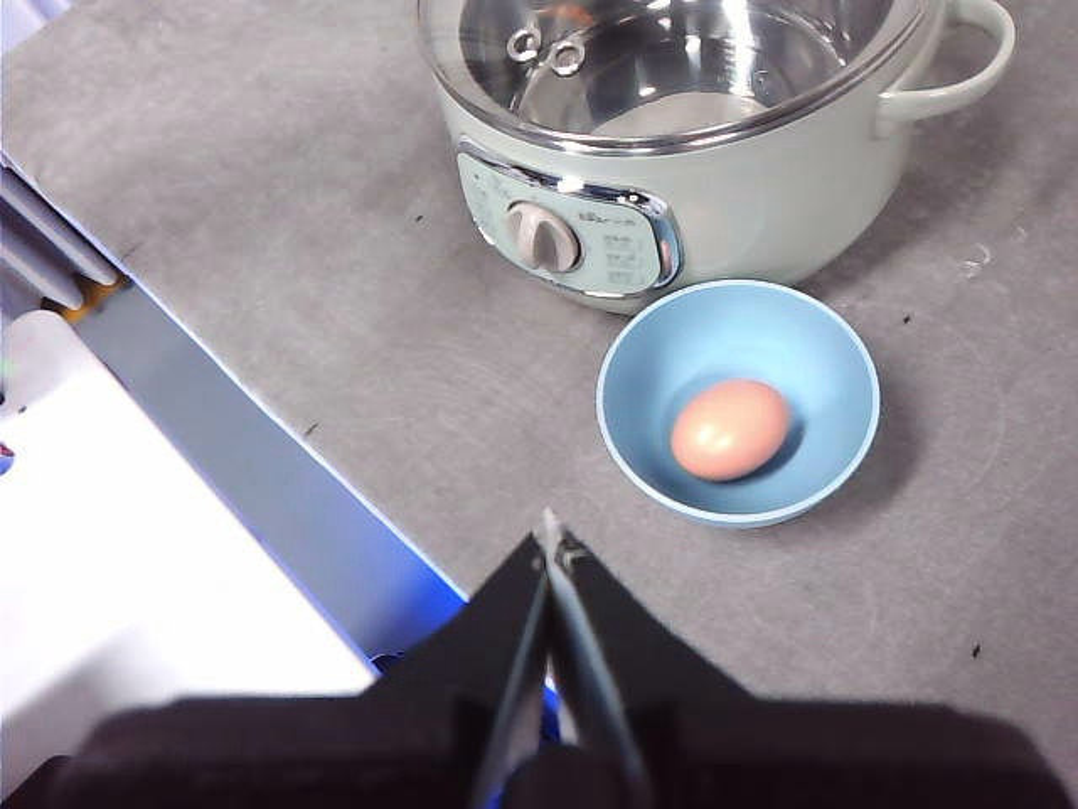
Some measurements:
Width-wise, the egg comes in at 56 millimetres.
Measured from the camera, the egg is 340 millimetres away.
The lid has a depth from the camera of 457 millimetres.
